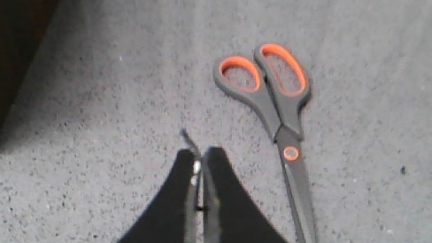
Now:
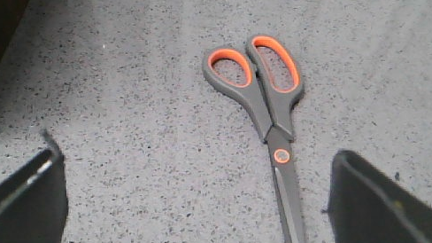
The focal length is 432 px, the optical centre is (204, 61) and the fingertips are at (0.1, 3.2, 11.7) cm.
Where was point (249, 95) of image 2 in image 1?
[258, 98]
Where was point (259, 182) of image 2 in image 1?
[270, 178]
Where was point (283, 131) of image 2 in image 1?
[292, 131]
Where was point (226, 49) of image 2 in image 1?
[235, 57]
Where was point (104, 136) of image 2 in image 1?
[123, 139]
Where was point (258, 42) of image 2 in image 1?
[266, 50]
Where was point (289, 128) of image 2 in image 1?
[298, 128]
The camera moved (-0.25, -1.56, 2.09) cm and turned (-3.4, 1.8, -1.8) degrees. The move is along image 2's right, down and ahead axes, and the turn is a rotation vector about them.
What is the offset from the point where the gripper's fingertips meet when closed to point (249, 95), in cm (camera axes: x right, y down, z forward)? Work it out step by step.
Match in image 1: (258, 98)
Lens distortion: small
Without the rotation = (258, 98) rotated by (3.4, -1.8, 1.8) degrees = (243, 74)
Shift in y = 74 - 95 = -21 px
Pixels from centre = 74 - 61 = 13 px
Depth = (focal length × move down - pixels from centre × move ahead) / shift = (432 × (-1.56) - 13 × 2.09) / (-21) = (-673.92 - 27.17) / (-21) = -701.09 / (-21) = 33.4 cm
Right of the camera = (x - centre x) × depth / focal length = (249 - 204) × 33.4 / 432 = 3.5 cm
Down from the camera = (y - centre y) × depth / focal length = (95 - 61) × 33.4 / 432 = 2.6 cm
Offset = (right, down, depth) - fingertips = (3.5, 2.6, 33.4) - (0.1, 3.2, 11.7) = (3.4, -0.6, 21.7) cm
Between the fingers? no
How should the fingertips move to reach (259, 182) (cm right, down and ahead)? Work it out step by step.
Match in image 1: (270, 178)
Lens distortion: small
Without the rotation = (270, 178) rotated by (3.4, -1.8, 1.8) degrees = (252, 152)
Shift in y = 152 - 182 = -30 px
Pixels from centre = 152 - 61 = 91 px
Depth = (focal length × move down - pixels from centre × move ahead) / shift = (432 × (-1.56) - 91 × 2.09) / (-30) = (-673.92 - 190.19) / (-30) = -864.11 / (-30) = 28.8 cm
Right of the camera = (x - centre x) × depth / focal length = (259 - 204) × 28.8 / 432 = 3.7 cm
Down from the camera = (y - centre y) × depth / focal length = (182 - 61) × 28.8 / 432 = 8.1 cm
Offset = (right, down, depth) - fingertips = (3.7, 8.1, 28.8) - (0.1, 3.2, 11.7) = (3.6, 4.9, 17.1) cm
Between the fingers? no
